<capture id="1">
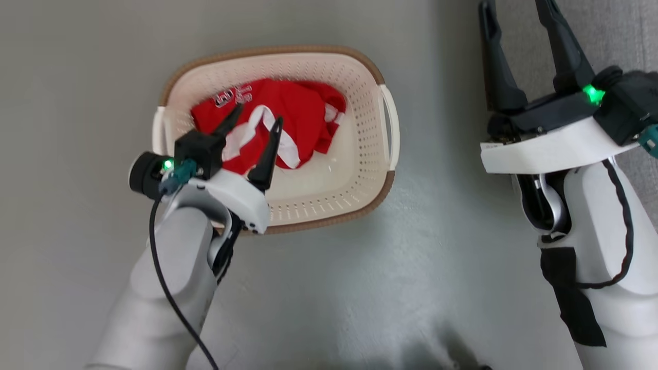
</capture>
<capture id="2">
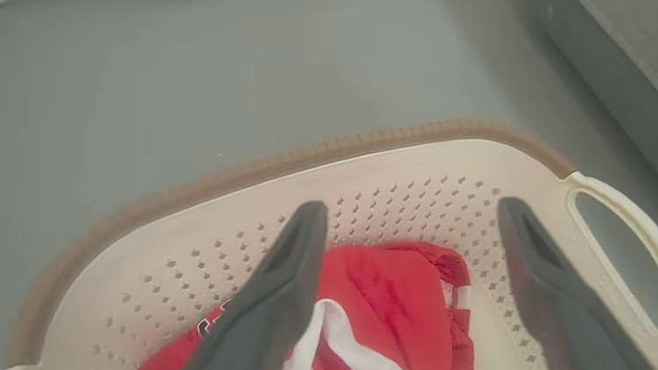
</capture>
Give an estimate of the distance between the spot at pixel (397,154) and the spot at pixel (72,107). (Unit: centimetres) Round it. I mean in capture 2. Approximately 35 centimetres.
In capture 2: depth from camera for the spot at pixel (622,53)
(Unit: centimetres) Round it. Approximately 37 centimetres.
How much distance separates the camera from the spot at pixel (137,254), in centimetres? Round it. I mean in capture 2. Approximately 24 centimetres.
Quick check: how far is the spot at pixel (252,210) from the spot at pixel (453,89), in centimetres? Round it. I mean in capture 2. Approximately 35 centimetres.
